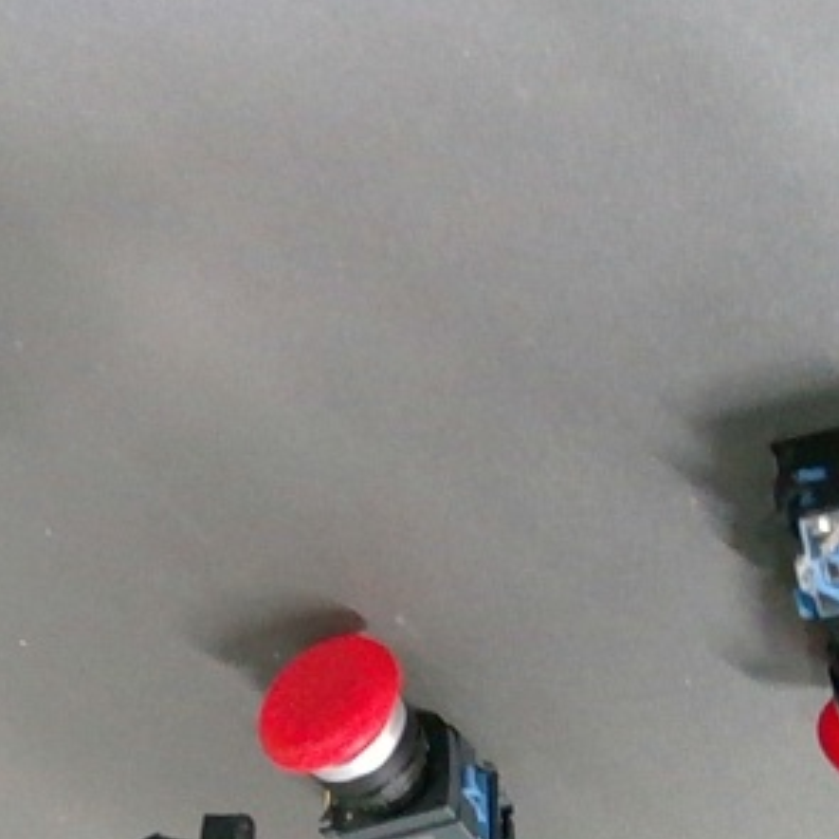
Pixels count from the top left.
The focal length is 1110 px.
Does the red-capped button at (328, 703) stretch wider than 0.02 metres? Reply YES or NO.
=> YES
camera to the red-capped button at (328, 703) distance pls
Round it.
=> around 0.25 metres
